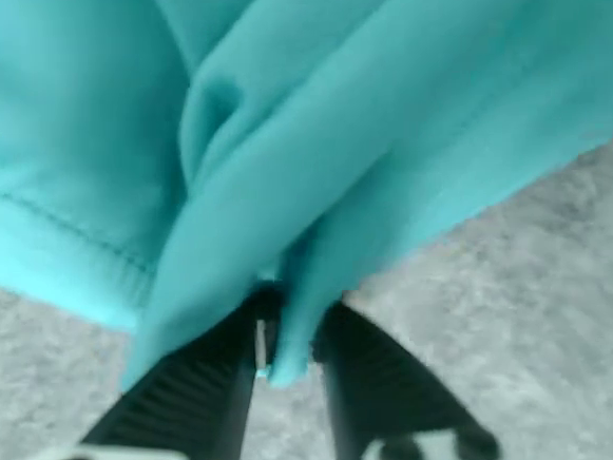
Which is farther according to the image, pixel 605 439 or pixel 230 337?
pixel 605 439

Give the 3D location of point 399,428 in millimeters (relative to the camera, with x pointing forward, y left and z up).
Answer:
(86, -16, -35)

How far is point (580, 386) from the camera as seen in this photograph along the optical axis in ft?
0.491

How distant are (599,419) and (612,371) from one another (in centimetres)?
2.0

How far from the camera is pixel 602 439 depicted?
0.162 meters

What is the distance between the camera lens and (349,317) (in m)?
0.120

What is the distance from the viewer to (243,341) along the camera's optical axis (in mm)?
110

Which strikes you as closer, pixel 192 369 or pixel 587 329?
pixel 192 369

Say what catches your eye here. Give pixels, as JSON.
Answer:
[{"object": "teal shirt", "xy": [287, 128]}]

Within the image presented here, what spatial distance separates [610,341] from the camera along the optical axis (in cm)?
14.1

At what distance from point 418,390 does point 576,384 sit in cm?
8.3

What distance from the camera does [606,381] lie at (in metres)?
0.149

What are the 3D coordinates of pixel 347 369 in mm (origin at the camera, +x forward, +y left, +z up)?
(102, -9, -29)

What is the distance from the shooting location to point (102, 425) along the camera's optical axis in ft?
0.281

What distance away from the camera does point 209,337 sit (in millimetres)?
110

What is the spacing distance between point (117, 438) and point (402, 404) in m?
0.051
